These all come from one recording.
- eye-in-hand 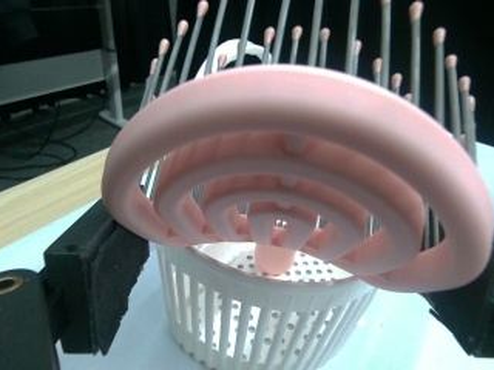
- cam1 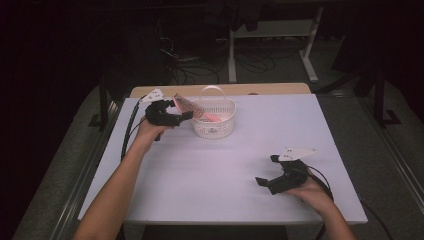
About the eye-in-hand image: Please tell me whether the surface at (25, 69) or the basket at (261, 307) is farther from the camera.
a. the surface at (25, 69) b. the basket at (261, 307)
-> a
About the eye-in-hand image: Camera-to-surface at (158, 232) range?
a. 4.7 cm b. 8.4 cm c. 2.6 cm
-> b
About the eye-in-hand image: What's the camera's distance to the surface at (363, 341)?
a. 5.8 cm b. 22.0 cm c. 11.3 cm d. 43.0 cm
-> b
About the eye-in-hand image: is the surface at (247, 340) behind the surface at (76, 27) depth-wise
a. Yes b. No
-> b
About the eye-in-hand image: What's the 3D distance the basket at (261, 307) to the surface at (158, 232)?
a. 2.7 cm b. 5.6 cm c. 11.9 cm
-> b
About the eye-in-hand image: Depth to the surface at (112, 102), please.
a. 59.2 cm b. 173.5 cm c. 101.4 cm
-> b
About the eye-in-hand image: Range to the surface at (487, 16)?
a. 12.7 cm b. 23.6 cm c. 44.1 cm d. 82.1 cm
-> d
